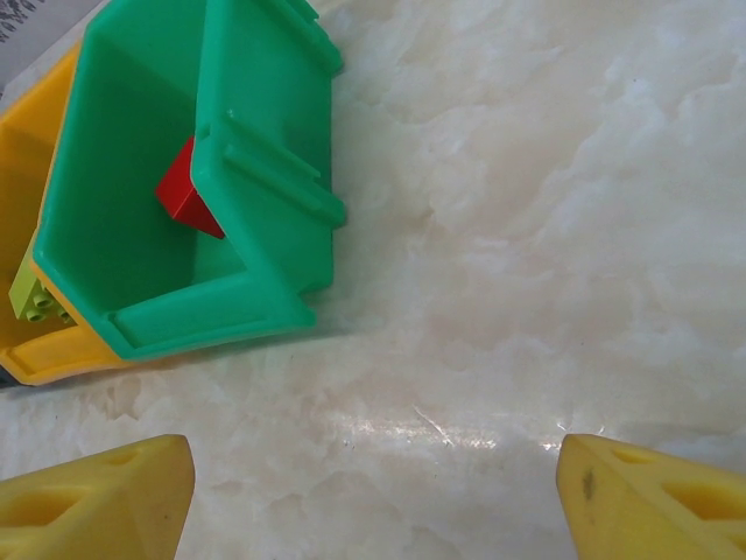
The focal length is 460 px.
Right now, the red lego at (177, 195) is 19.2 centimeters from the gripper tips.
The off-center distance of the lime green lego at (32, 302) from the gripper centerline is 19.7 centimeters left.
Along the gripper's pointing direction, the lime green lego at (32, 302) lies ahead of the fingertips by 16.4 centimeters.
